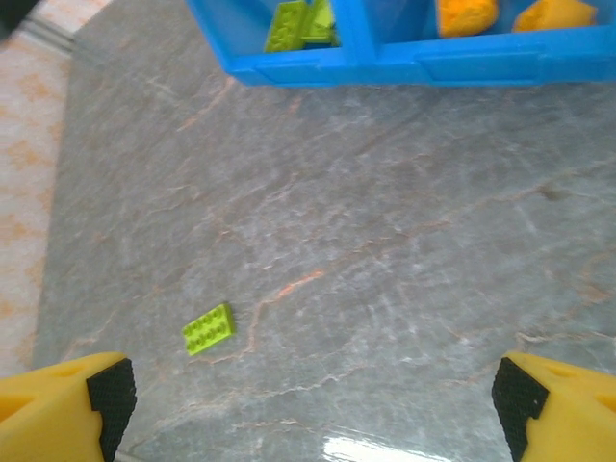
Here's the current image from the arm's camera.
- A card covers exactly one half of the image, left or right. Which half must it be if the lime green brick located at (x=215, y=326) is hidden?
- left
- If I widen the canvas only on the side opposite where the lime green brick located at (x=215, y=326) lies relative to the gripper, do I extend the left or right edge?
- right
